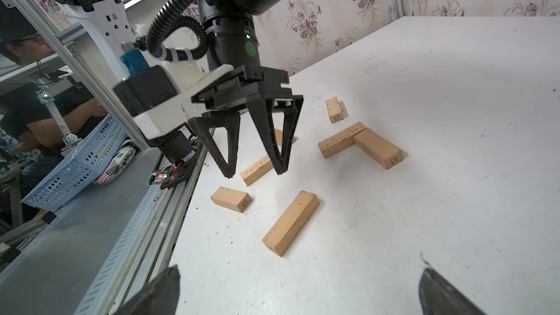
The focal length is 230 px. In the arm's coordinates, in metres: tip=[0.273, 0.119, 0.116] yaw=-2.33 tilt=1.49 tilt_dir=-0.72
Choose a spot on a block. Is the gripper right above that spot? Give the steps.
Block: at (287, 227)
Going straight down, the gripper lands: below the image
Error right in the image ≈ -0.053 m
Error up in the image ≈ 0.128 m
Image right, in the arm's axes = (cos(yaw), sin(yaw)) = (cos(-2.33), sin(-2.33)) = (-0.688, -0.725)
Image up, in the arm's axes = (-sin(yaw), cos(yaw)) = (0.725, -0.688)
Move = error right × image right + error up × image up = -0.053 × (-0.688, -0.725) + 0.128 × (0.725, -0.688) = (0.129, -0.050) m
Goal = tip + move = (0.273, 0.119) + (0.129, -0.050) = (0.402, 0.069) m
Distance to move = √(0.129² + (-0.050)²) = 0.138 m
Lined up (within 0.02 m)? 0.138 ≥ 0.02, so no
